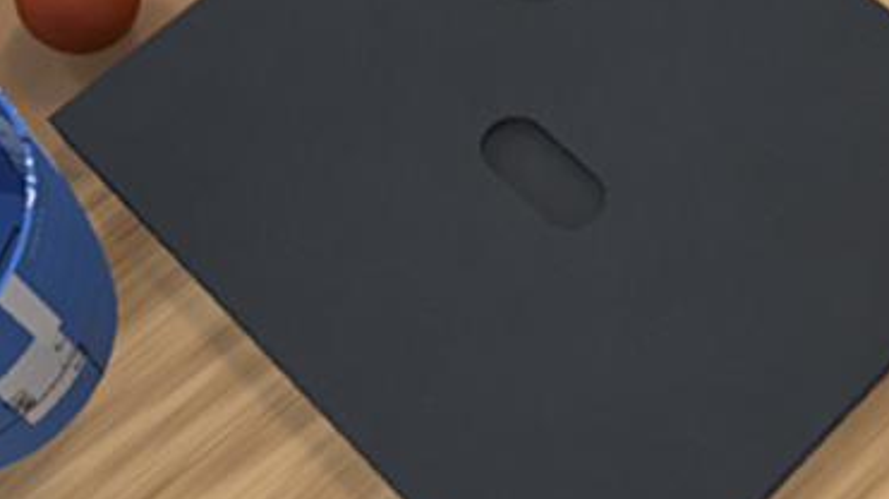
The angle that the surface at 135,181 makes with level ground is 0 deg.
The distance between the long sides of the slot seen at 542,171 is 18 millimeters.
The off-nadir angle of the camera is 23 deg.
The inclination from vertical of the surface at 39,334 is 2 deg.
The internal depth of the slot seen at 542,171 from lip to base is 5 millimeters.
